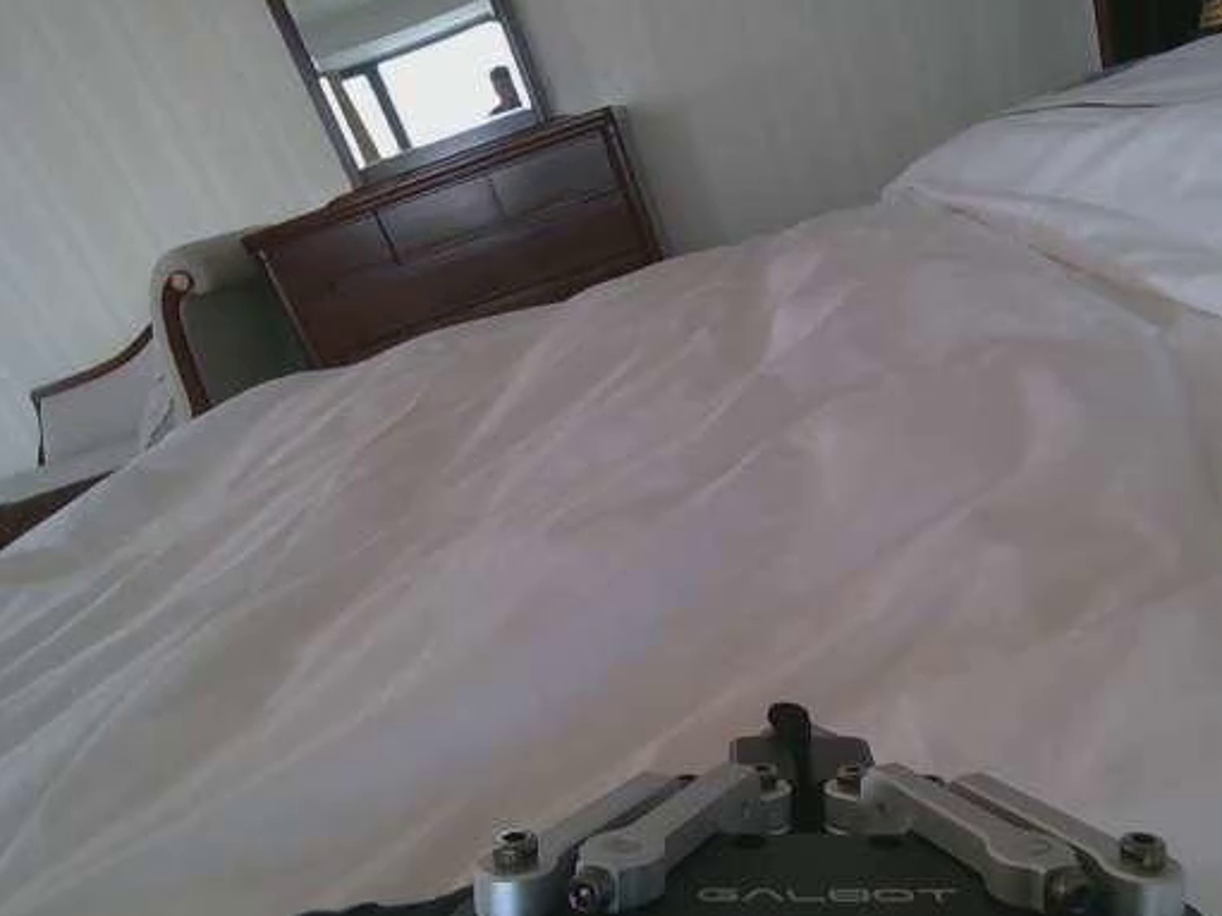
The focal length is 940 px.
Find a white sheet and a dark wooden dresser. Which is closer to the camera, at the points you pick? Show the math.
White sheet: pixel (1125, 553), depth ≈ 34.8 cm
Dark wooden dresser: pixel (529, 218), depth ≈ 264.0 cm
Comparison: 34.8 < 264.0
Closer: white sheet
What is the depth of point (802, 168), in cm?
304.5
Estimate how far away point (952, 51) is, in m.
2.922
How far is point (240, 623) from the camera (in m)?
0.543
